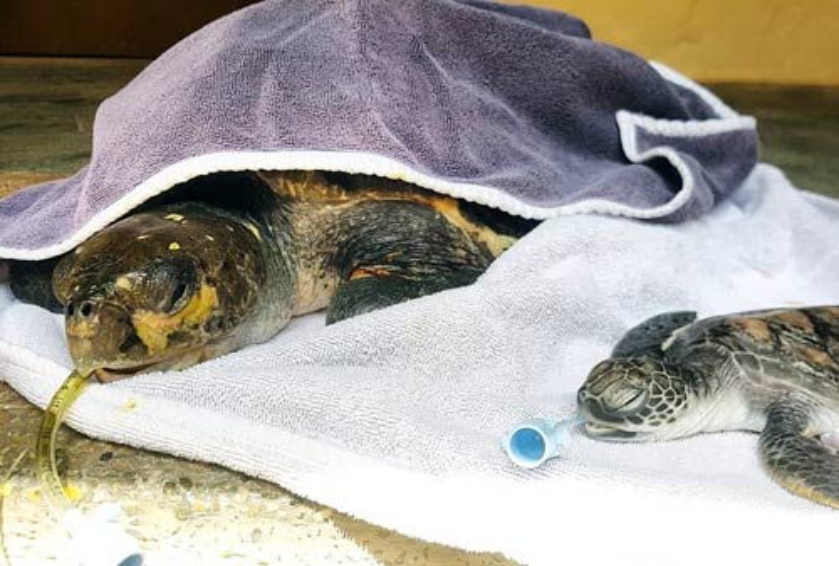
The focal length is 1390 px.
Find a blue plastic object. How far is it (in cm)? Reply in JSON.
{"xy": [539, 440], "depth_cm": 72.5}
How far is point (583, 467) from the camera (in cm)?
71.9
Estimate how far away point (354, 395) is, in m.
0.754
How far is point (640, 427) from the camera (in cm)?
76.8
